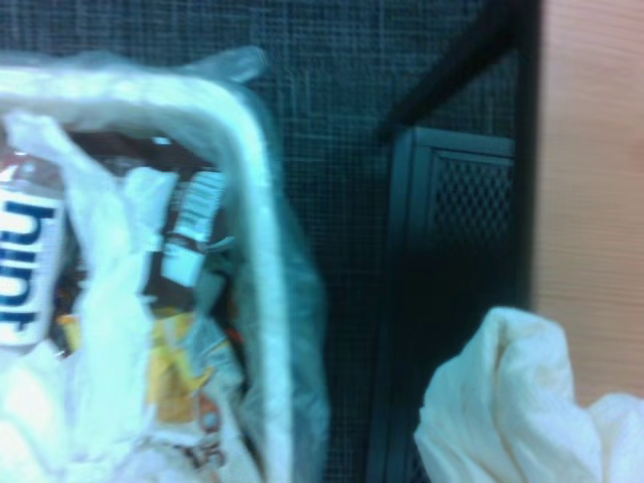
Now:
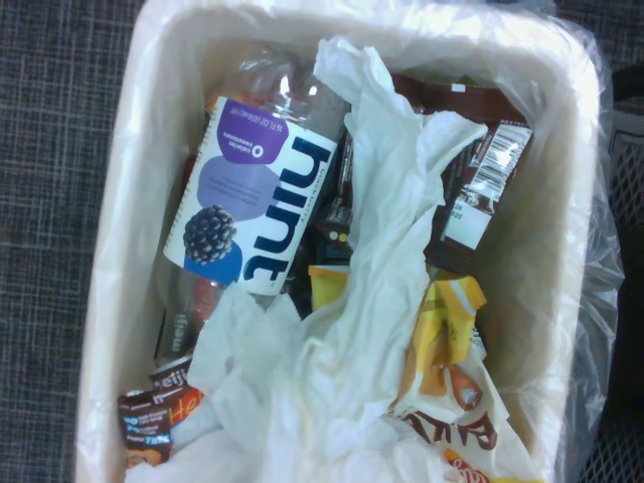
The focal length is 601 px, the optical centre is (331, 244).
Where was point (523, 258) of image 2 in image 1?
[245, 293]
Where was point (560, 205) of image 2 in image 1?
[251, 245]
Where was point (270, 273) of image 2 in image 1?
[14, 325]
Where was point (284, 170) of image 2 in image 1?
[3, 232]
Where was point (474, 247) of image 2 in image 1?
[190, 284]
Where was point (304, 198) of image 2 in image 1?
[32, 254]
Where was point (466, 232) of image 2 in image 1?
[182, 272]
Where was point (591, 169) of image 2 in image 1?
[270, 211]
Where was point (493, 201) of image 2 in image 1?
[200, 242]
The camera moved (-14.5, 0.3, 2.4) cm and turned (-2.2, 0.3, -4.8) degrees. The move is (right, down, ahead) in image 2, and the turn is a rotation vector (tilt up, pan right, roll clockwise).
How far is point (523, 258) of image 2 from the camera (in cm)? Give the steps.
Match in image 1: (245, 293)
Lens distortion: small
Corrected for the turn = (245, 293) rotated by (2.2, -0.3, 4.8) degrees = (239, 262)
Disparity in x = 239 - 523 = -284 px
Pixels from centre = 239 - 331 = -92 px
Depth = (focal length * move right - pixels from centre * move ahead) / disparity = (601 * (-14.5) - (-92) * 2.4) / (-284) = (-8714.5 - (-220.8)) / (-284) = -8493.7 / (-284) = 29.9 cm
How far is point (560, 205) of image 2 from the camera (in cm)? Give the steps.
Match in image 1: (251, 245)
Lens distortion: small
Corrected for the turn = (251, 245) rotated by (2.2, -0.3, 4.8) degrees = (249, 215)
Disparity in x = 249 - 560 = -311 px
Pixels from centre = 249 - 331 = -82 px
Depth = (focal length * move right - pixels from centre * move ahead) / disparity = (601 * (-14.5) - (-82) * 2.4) / (-311) = (-8714.5 - (-196.8)) / (-311) = -8517.7 / (-311) = 27.4 cm
